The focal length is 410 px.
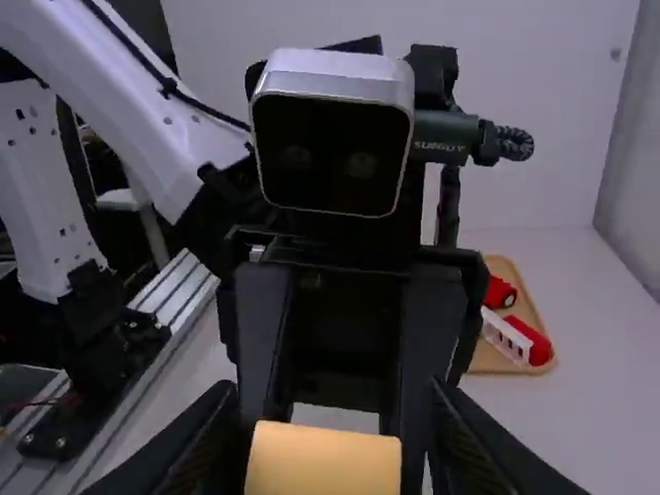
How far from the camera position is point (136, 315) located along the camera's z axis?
1.866 ft

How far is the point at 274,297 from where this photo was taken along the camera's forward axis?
126mm

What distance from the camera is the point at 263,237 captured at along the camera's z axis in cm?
15.7

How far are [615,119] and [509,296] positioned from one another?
39.5 centimetres

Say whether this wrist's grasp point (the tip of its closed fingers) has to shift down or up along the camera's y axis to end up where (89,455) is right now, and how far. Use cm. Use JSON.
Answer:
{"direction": "down", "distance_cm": 17.7}

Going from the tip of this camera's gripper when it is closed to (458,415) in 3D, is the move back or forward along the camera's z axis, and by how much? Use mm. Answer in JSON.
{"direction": "back", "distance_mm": 23}

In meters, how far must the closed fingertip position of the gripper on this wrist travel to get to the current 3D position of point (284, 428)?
0.014

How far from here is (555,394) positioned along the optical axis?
459mm

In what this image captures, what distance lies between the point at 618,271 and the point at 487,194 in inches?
10.21

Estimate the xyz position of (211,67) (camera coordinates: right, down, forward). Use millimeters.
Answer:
(-227, -351, 765)

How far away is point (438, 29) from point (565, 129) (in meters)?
0.286

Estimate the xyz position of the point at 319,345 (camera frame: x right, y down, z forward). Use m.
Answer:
(-0.005, 0.035, 0.150)

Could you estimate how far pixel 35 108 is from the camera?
32.3 centimetres

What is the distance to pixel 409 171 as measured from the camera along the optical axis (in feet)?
0.405

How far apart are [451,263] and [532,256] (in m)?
0.643

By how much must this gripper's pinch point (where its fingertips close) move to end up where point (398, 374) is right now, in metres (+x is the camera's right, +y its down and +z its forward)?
(0.018, -0.001, 0.017)

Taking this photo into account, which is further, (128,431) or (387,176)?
(128,431)

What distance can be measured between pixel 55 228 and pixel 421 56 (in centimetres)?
36.5

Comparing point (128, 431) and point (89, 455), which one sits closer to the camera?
point (89, 455)

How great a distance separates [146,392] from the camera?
1.671 ft

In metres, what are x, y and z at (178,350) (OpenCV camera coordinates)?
(-0.219, 0.140, 0.579)

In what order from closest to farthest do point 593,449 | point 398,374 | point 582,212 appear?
1. point 398,374
2. point 593,449
3. point 582,212

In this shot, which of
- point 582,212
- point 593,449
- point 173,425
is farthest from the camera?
point 582,212

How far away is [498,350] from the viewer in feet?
1.712

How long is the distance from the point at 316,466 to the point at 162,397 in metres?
0.502

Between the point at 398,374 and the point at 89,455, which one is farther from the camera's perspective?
the point at 89,455

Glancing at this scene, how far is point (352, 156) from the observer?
0.109 m
